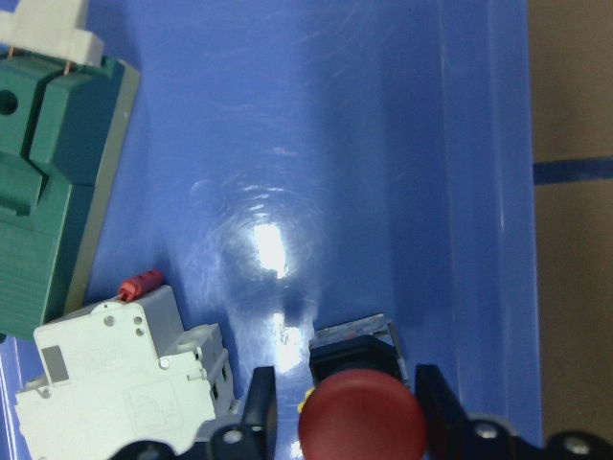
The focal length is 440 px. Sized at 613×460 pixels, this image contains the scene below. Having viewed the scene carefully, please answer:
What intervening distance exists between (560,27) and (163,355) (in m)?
0.216

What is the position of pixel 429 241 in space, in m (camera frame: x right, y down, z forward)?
(0.054, 0.005, 0.199)

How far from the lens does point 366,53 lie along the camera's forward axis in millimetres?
193

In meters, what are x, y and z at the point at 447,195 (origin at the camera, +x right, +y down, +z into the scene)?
(0.061, -0.016, 0.197)

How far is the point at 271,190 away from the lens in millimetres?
200

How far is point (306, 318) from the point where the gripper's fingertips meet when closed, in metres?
0.049

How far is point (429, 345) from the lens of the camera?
20.3 centimetres

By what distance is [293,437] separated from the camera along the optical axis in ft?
0.684

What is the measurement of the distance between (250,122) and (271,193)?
0.033m

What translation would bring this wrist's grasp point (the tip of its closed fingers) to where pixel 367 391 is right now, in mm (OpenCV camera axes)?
(5, -10, -28)

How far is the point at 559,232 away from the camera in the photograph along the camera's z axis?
0.198 meters

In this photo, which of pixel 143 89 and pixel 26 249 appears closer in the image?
pixel 26 249

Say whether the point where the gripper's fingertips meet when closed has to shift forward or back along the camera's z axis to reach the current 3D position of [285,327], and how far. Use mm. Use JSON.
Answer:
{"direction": "forward", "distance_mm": 44}

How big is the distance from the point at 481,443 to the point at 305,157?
13.1cm

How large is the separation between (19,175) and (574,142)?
23.0 cm

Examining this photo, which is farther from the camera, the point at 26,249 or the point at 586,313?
the point at 586,313

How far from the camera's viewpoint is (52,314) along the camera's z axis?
184mm

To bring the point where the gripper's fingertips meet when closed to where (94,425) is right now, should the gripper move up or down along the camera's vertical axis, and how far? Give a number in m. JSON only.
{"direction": "down", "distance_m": 0.019}

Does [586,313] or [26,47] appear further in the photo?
[586,313]

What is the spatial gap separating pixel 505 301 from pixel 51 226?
0.594ft

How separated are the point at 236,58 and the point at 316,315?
0.120 meters

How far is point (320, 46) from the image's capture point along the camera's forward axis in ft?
0.636

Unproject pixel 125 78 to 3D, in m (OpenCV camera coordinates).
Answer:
(-0.077, -0.065, 0.186)

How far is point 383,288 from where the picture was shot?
202 mm

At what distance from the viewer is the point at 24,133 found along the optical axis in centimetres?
15.5
